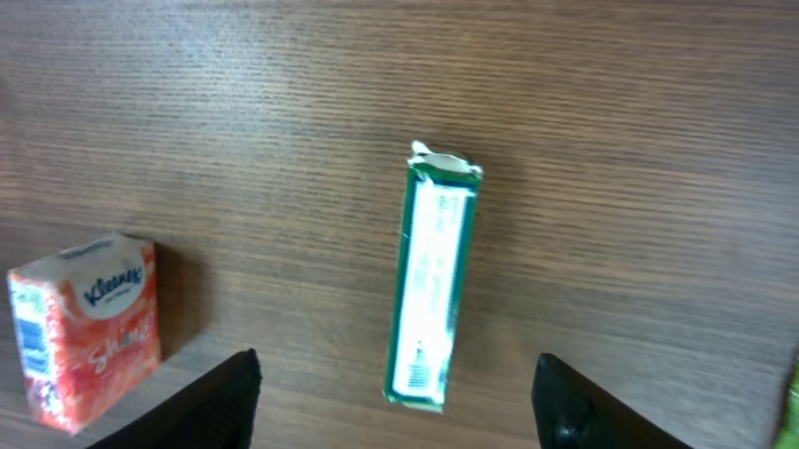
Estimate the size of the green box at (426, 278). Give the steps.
Physical size ≈ 9.5 cm
Opposite edges: (406, 405), (447, 155)
Apparent size = √((447 − 406)² + (405 − 155)²) = 253 px
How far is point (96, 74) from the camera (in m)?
0.181
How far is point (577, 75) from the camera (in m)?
0.147
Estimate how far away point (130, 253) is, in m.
0.186
